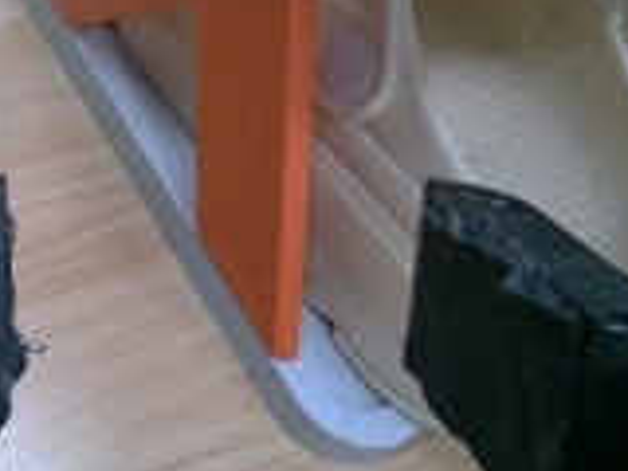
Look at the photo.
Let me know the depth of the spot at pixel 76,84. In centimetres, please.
23.2 cm

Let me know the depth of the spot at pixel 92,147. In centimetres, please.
22.5 cm

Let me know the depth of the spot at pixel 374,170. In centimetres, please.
19.3 cm

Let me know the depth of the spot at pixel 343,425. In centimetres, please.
20.5 cm

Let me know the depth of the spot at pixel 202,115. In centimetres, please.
19.5 cm

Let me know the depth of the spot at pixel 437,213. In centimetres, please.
10.6 cm

